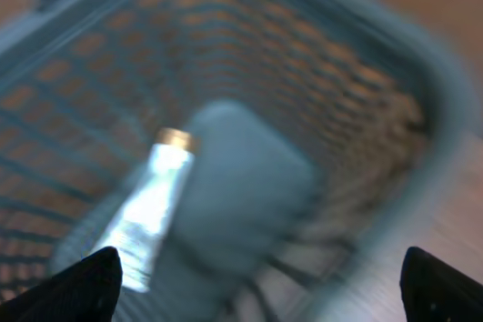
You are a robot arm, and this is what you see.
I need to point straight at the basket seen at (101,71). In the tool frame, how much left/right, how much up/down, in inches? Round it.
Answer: left: 6 inches, up: 1 inch
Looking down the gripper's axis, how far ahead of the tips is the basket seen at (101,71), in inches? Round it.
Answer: approx. 8 inches
